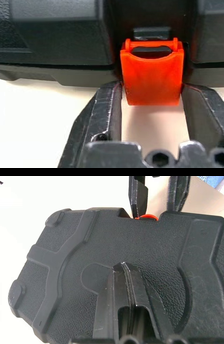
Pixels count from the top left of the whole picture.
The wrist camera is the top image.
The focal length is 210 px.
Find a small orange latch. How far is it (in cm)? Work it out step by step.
Pixel: (152, 76)
Opposite edges: (121, 71), (183, 71)
Span in pixels = 183 − 121 = 62 px
Real span ≈ 2.6 cm
Distance from the camera = focal length × real span / span in pixels = 210 × 2.6 / 62 = 8.8 cm
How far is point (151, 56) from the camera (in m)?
0.086
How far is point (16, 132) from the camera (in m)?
0.130
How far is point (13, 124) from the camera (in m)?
0.133
